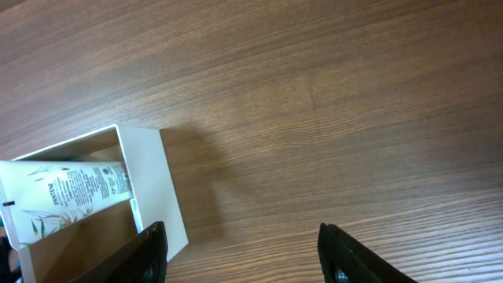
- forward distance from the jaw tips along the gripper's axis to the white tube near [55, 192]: 12.3 cm
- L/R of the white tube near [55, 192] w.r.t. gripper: left
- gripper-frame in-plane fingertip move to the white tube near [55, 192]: 18.3 cm left and 7.2 cm down
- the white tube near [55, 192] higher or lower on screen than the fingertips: higher
